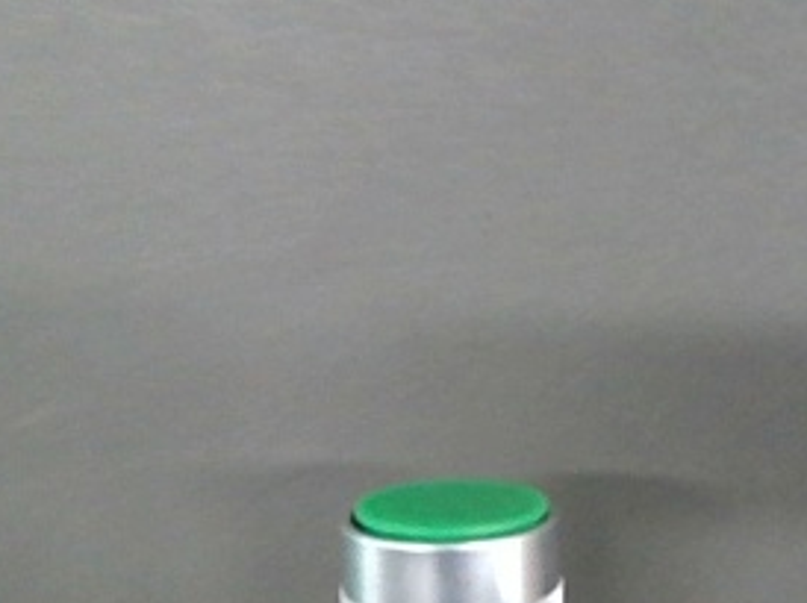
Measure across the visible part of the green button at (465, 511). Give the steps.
Physical span ≈ 2.5 cm
Edges: (354, 511), (549, 511)
Span in pixels = 549 - 354 = 195 px
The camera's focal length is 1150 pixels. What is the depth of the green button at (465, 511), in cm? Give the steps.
Depth = focal length * physical span / span in pixels = 1150 * 2.5 / 195 = 14.7 cm
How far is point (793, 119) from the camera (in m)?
0.172
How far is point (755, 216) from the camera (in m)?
0.175
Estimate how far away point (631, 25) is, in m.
0.170
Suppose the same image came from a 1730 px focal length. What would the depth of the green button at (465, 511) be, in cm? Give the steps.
Depth = focal length * physical span / span in pixels = 1730 * 2.5 / 195 = 22.2 cm
